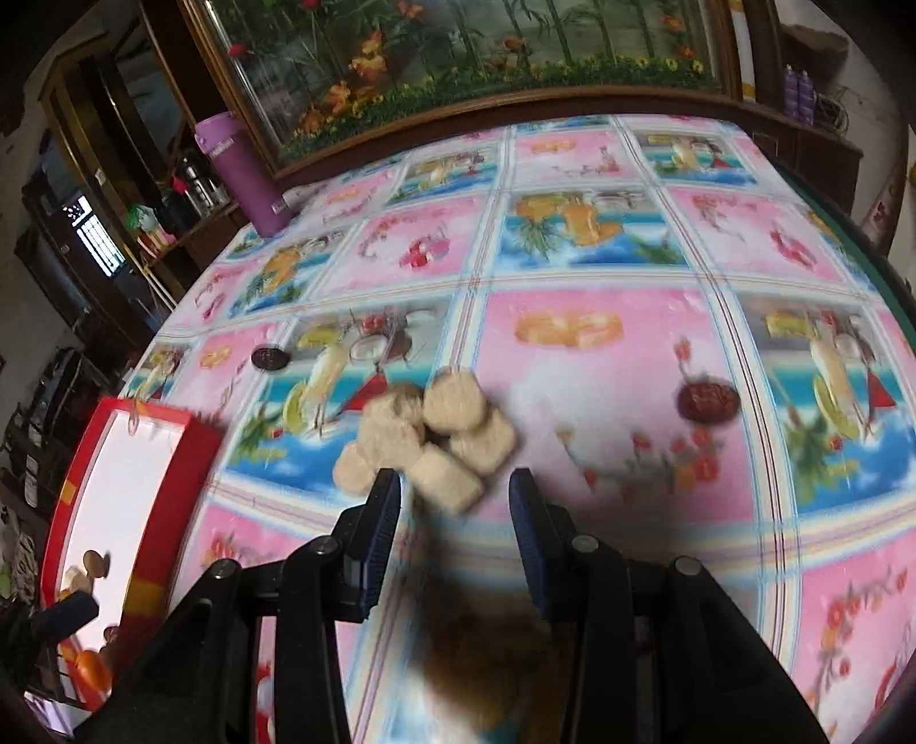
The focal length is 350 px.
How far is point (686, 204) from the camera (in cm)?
20.9
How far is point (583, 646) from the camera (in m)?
0.047
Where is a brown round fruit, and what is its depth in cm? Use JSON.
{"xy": [707, 401], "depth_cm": 10.9}
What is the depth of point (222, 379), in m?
0.239
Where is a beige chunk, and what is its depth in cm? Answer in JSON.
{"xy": [443, 481], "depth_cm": 11.4}
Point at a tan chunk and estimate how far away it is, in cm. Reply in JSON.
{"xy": [453, 401], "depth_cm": 12.5}
